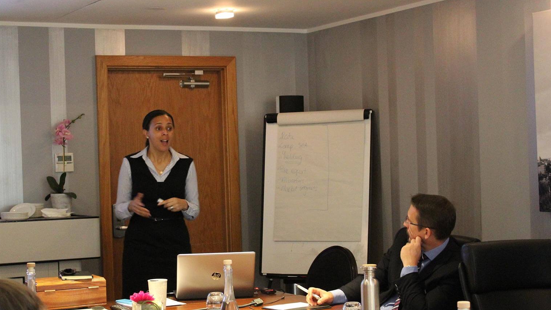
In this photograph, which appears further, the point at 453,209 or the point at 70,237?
the point at 70,237

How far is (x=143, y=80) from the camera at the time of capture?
215 inches

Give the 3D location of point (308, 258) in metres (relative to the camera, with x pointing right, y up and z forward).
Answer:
(0.24, -0.75, 5.21)

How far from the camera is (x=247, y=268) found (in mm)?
3246

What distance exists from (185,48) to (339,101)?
4.15 feet

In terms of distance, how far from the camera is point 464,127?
15.3 feet

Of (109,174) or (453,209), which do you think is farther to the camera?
(109,174)

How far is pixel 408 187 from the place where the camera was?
506 centimetres

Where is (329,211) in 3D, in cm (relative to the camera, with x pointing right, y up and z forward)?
(39, -41, 518)

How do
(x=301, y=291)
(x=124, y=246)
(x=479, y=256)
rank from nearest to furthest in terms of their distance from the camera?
(x=479, y=256) → (x=301, y=291) → (x=124, y=246)

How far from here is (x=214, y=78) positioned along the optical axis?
5.70 meters

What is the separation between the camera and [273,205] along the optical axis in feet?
17.6

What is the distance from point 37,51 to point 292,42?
2002 millimetres

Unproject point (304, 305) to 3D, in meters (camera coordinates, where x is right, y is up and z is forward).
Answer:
(0.12, -0.64, 3.01)

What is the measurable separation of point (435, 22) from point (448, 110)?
60cm

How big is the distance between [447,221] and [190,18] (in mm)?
2831

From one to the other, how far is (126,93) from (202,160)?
30.9 inches

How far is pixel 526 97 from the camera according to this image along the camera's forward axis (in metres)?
4.30

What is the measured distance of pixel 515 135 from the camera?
437 centimetres

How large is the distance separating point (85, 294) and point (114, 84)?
2.52 metres

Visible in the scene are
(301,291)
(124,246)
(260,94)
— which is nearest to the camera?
(301,291)

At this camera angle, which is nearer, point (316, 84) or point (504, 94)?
point (504, 94)

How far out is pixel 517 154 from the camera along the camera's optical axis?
4.35m
